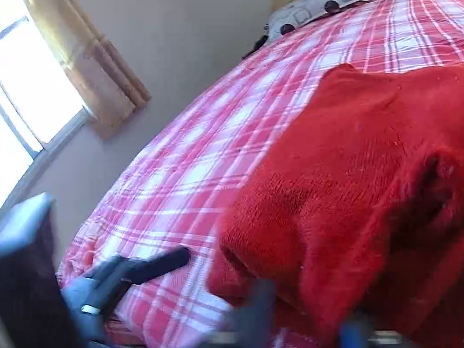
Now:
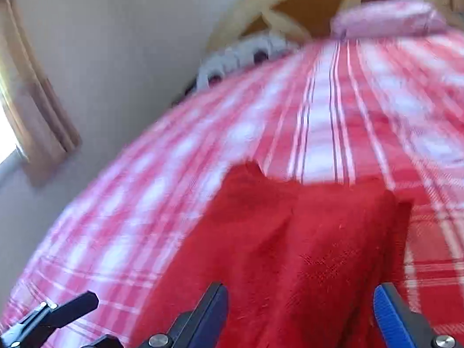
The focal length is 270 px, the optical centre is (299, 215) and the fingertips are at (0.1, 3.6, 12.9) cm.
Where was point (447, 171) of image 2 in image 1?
out of view
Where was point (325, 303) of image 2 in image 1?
[462, 126]
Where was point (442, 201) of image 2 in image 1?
out of view
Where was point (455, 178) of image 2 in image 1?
out of view
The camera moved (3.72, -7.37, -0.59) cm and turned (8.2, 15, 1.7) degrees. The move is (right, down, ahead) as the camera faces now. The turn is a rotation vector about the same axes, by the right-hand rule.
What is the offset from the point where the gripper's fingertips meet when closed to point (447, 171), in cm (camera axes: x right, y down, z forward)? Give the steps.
In image 1: out of view, so can't triangulate
Depth by eye ≈ 27.0 cm
Right of the camera ≈ 16.7 cm
Down from the camera ≈ -5.0 cm
From the fingertips = (right, down, depth) - fingertips = (16.7, -5.0, 27.0) - (0.1, 3.6, 12.9) = (16.6, -8.6, 14.1) cm
Would closing now pinch that exact spot? no
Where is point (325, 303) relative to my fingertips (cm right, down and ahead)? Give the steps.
In image 1: (462, 126)
Lens distortion: too large to triangulate
Depth by eye ≈ 14.7 cm
Right of the camera ≈ 1.4 cm
Down from the camera ≈ 5.0 cm
From the fingertips = (right, down, depth) - fingertips = (1.4, 5.0, 14.7) - (0.1, 3.6, 12.9) = (1.3, 1.4, 1.8) cm
Would closing now pinch that exact spot? maybe
